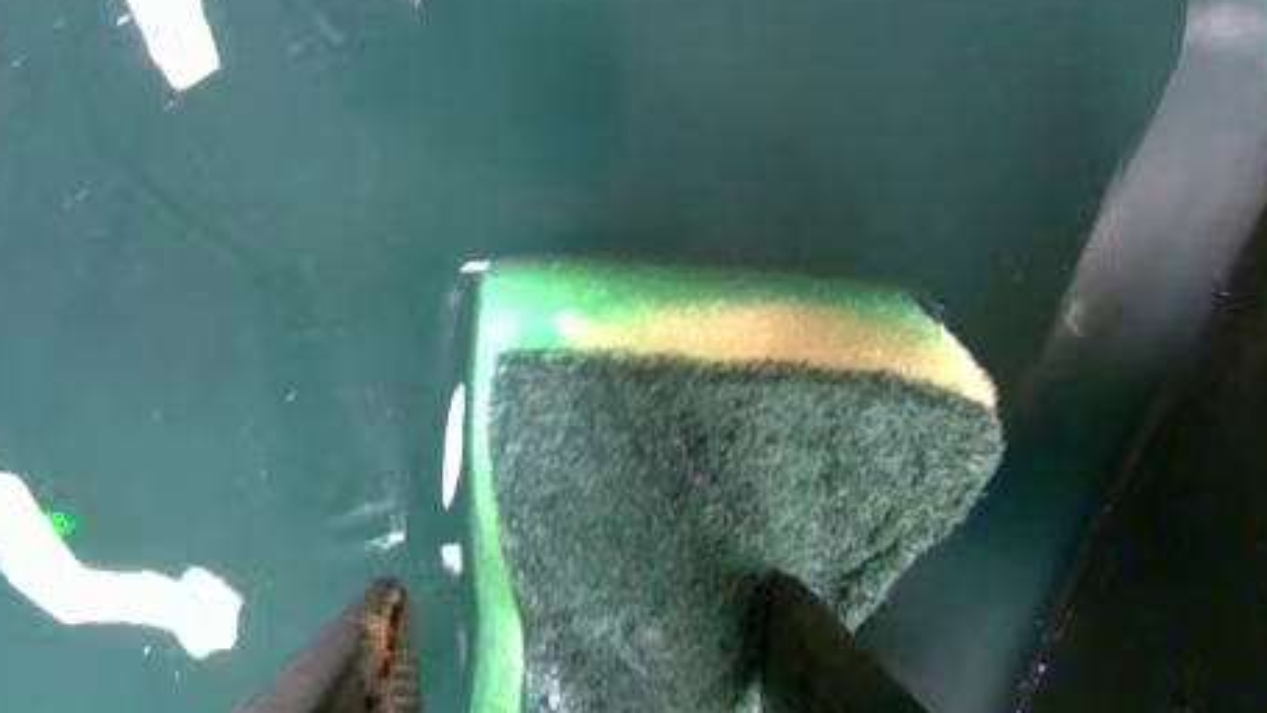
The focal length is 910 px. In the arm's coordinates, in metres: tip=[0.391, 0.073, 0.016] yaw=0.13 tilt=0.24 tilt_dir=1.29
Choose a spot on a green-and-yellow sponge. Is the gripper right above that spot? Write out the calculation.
Green-and-yellow sponge: at (728, 497)
Going straight down, the gripper lands at: (579, 626)
Gap right in the image ≈ 0.013 m
Gap up in the image ≈ 0.016 m
Image right, in the arm's axes = (cos(yaw), sin(yaw)) = (cos(0.13), sin(0.13)) = (0.992, 0.130)
Image up, in the arm's axes = (-sin(yaw), cos(yaw)) = (-0.130, 0.992)
Move = gap right × image right + gap up × image up = 0.013 × (0.992, 0.130) + 0.016 × (-0.130, 0.992) = (0.011, 0.018) m
Goal = tip + move = (0.391, 0.073) + (0.011, 0.018) = (0.402, 0.091) m
Length of the move = √(0.011² + 0.018²) = 0.021 m
Lined up (within 0.02 m)? 0.021 ≥ 0.02, so no
